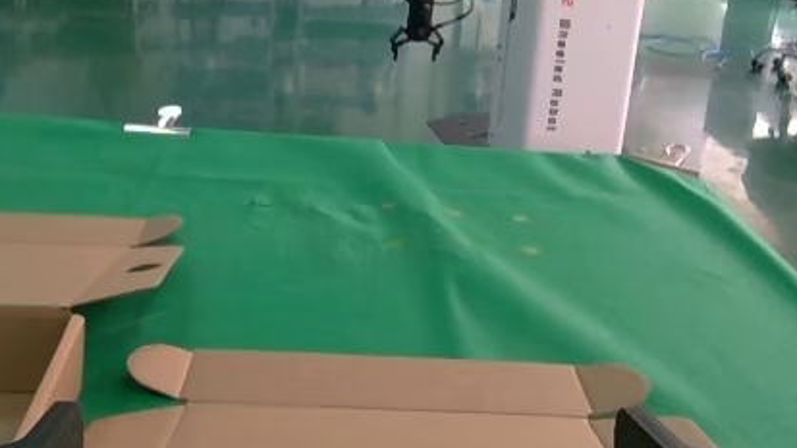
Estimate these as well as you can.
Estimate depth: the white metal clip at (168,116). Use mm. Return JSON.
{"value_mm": 883}

